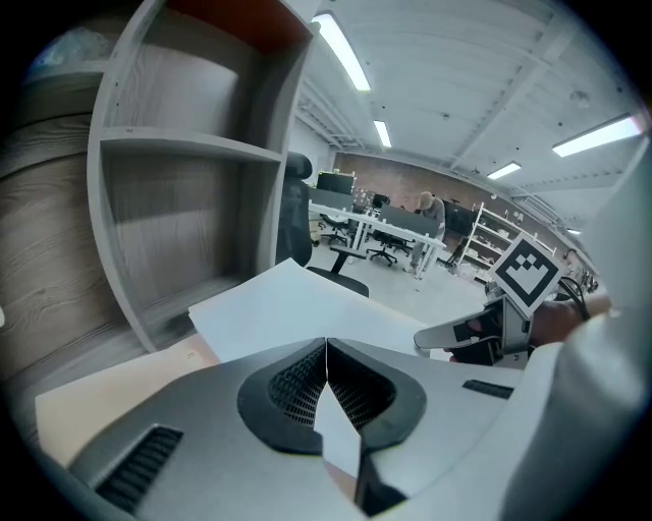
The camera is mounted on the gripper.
measured depth of the sheet near <294, 305>	0.24 m
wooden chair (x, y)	No wooden chair in this image
